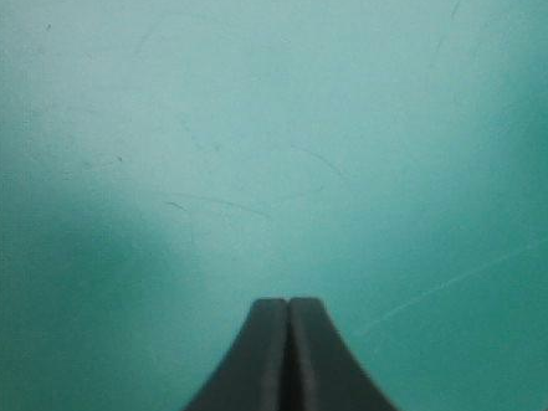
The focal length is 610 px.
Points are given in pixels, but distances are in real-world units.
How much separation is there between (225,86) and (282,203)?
0.063m

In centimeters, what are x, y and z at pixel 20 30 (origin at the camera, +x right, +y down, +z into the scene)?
(-10.9, -7.6, 26.7)

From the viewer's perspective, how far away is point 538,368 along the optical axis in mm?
343

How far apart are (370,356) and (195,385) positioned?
0.089 m

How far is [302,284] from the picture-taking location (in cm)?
30.5

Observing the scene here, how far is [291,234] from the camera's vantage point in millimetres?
304

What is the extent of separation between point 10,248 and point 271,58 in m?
0.147

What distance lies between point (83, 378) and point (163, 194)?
8.8 centimetres

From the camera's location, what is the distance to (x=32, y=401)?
0.271 metres

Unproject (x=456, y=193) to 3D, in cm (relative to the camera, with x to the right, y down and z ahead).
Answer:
(9.8, -0.7, 32.9)

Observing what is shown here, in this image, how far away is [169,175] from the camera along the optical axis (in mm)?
286

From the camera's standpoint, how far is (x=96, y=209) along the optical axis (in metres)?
0.279

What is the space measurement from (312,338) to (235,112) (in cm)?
20.9

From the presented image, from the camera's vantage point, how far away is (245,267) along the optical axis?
297 mm

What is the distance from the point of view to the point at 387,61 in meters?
0.318

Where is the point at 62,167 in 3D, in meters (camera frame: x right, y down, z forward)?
(-0.093, -0.017, 0.273)

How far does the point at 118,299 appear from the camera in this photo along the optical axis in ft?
0.921

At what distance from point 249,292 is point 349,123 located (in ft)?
0.326
